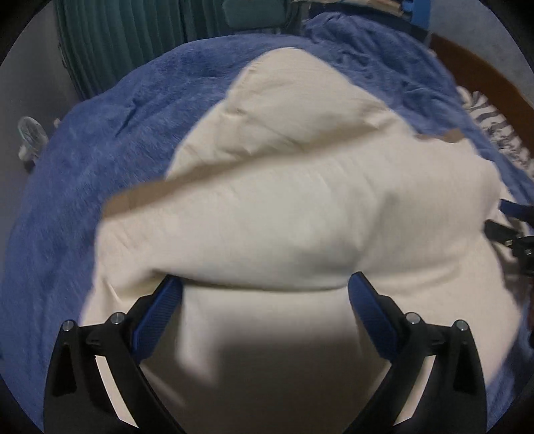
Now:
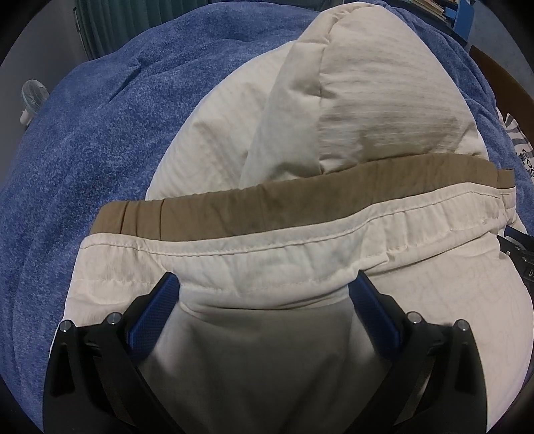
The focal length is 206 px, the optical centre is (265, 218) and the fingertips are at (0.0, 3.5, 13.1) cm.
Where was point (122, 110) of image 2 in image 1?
[133, 146]
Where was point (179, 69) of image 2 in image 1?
[169, 111]
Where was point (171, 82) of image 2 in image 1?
[165, 123]
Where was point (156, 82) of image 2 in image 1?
[154, 123]
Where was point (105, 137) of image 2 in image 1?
[124, 166]
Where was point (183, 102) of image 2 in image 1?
[176, 138]
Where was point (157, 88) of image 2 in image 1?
[156, 129]
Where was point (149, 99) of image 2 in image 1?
[151, 137]
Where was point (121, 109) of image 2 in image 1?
[132, 145]
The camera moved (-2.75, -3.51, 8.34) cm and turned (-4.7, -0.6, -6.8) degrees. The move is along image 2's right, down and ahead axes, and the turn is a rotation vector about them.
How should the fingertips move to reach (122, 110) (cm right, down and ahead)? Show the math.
Match in image 1: (133, 146)
Lens distortion: too large to triangulate
Depth by eye ≈ 16.1 cm
Right of the camera ≈ -15.7 cm
Down from the camera ≈ -11.9 cm
From the fingertips = (right, down, depth) − fingertips = (-15.7, -11.9, 16.1) − (0.0, 3.5, 13.1) = (-15.7, -15.4, 3.0) cm
Between the fingers? no
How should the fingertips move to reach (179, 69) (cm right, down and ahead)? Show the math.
Match in image 1: (169, 111)
Lens distortion: too large to triangulate
Depth by eye ≈ 20.1 cm
Right of the camera ≈ -11.3 cm
Down from the camera ≈ -19.6 cm
From the fingertips = (right, down, depth) − fingertips = (-11.3, -19.6, 20.1) − (0.0, 3.5, 13.1) = (-11.3, -23.1, 7.0) cm
Between the fingers? no
